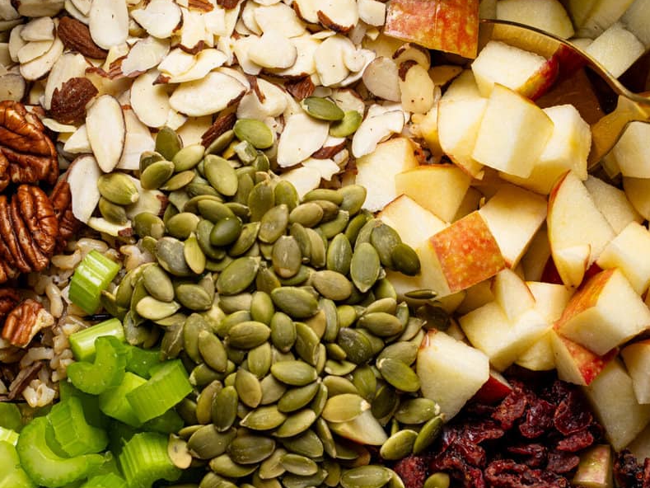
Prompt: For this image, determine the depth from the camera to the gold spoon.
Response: 0.491 metres

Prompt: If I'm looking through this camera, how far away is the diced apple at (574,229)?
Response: 0.494 metres

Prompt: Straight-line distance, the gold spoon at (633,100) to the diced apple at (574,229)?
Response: 0.040 metres

